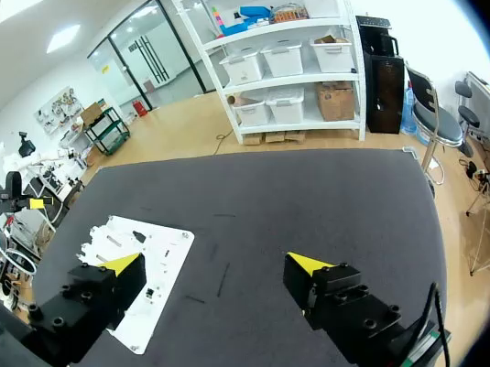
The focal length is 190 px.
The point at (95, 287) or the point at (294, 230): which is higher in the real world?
the point at (95, 287)
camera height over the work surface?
11.2 in
